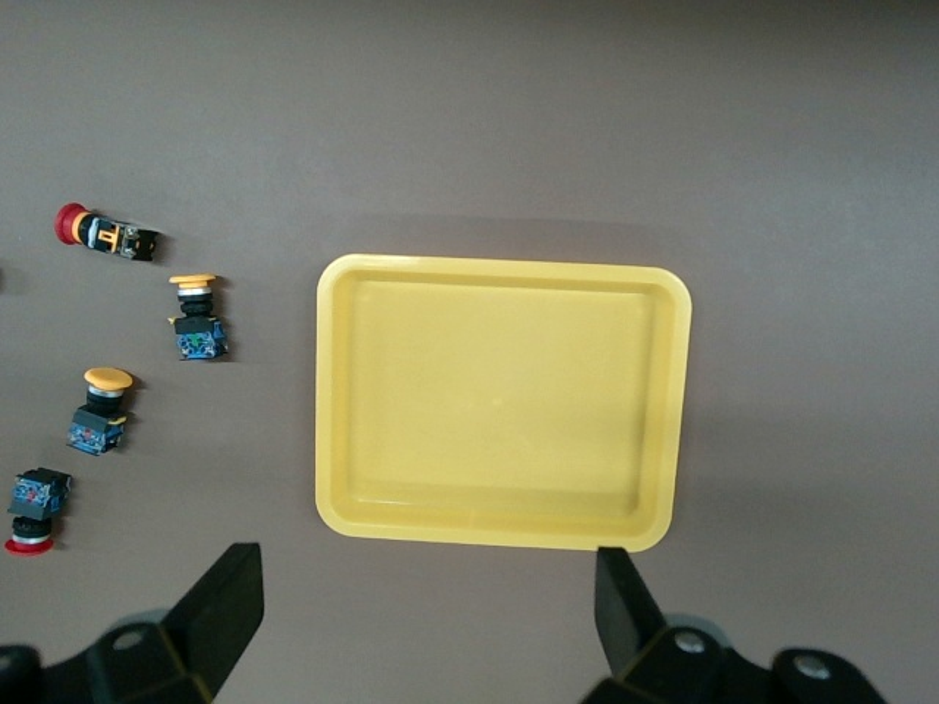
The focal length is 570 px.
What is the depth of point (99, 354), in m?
0.55
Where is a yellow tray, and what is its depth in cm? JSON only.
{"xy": [501, 396], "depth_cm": 54.4}
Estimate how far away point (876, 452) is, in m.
0.54
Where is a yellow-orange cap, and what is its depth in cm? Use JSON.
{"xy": [103, 377], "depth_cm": 53.3}
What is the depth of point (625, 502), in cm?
55.4
